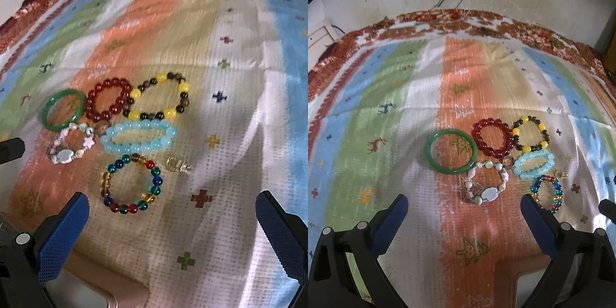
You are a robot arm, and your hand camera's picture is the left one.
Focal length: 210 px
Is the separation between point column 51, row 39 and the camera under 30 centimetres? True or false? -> false
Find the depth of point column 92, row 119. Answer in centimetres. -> approximately 25.1 centimetres
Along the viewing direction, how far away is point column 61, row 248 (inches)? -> approximately 3.2 inches
